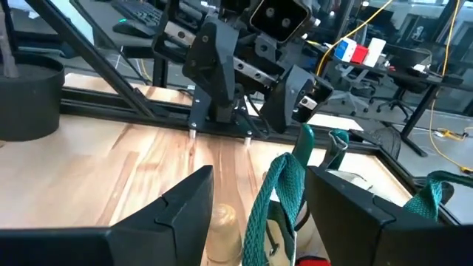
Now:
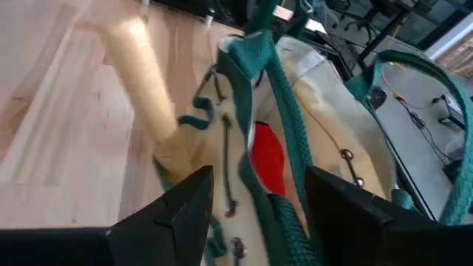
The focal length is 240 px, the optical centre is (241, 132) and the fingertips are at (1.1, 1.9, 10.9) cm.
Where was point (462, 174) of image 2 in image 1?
out of view
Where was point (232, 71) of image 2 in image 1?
[280, 216]
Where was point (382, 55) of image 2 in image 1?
[433, 176]
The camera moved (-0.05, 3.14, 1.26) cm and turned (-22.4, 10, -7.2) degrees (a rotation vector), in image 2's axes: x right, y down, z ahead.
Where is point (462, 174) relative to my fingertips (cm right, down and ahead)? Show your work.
In image 1: out of view, so can't triangulate
Depth ≈ 10.5 cm
Right of the camera = (x - centre x) · depth / focal length = (462 - 241) · 10.5 / 240 = 9.7 cm
Down from the camera = (y - centre y) · depth / focal length = (174 - 132) · 10.5 / 240 = 1.8 cm
Offset = (right, down, depth) - fingertips = (9.7, 1.8, 10.5) - (1.1, 1.9, 10.9) = (8.6, -0.1, -0.4) cm
Would closing now pinch that exact spot? no
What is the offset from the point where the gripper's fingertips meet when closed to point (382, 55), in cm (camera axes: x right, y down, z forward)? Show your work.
In image 1: (433, 176)
Lens distortion: small
Corrected for the turn = (433, 176) rotated by (22.4, -10, 7.2) degrees = (370, 100)
Disparity in y = 100 - 55 = 45 px
Pixels from centre = 100 - 132 = -32 px
Depth = (focal length · move down - pixels from centre · move ahead) / disparity = (240 · 3.14 - (-32) · 1.26) / 45 = (753.6 - (-40.32)) / 45 = 793.92 / 45 = 17.6 cm
Right of the camera ≈ 10.5 cm
Down from the camera ≈ -5.7 cm
Offset = (right, down, depth) - fingertips = (10.5, -5.7, 17.6) - (1.1, 1.9, 10.9) = (9.4, -7.6, 6.7) cm
Would closing now pinch that exact spot? no
